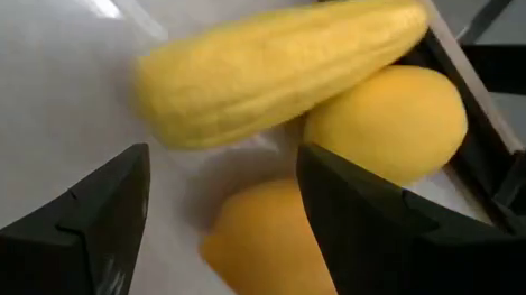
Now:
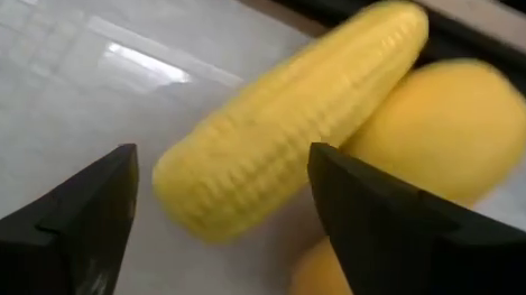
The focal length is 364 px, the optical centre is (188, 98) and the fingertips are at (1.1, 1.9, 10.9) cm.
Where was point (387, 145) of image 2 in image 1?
[355, 117]
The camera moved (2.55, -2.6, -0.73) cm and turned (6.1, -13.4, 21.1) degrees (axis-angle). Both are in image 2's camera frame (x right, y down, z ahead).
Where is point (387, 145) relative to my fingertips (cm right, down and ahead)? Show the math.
Match in image 1: (355, 117)
Lens distortion: small
With the camera's turn undone = (355, 117) rotated by (-6.1, 13.4, -21.1) degrees = (474, 73)
Parallax in x = 474 - 387 = 87 px
Pixels from centre = 474 - 188 = 286 px
Depth = (focal length * move right - pixels from centre * move ahead) / parallax = (364 * 2.55 - 286 * (-0.73)) / 87 = (928.2 - (-208.78)) / 87 = 1136.98 / 87 = 13.1 cm
Right of the camera = (x - centre x) * depth / focal length = (387 - 188) * 13.1 / 364 = 7.2 cm
Down from the camera = (y - centre y) * depth / focal length = (145 - 98) * 13.1 / 364 = 1.7 cm
From the fingertips = (right, down, depth) - fingertips = (7.2, 1.7, 13.1) - (1.1, 1.9, 10.9) = (6.1, -0.2, 2.2) cm
Is that point where the fingertips would close? no
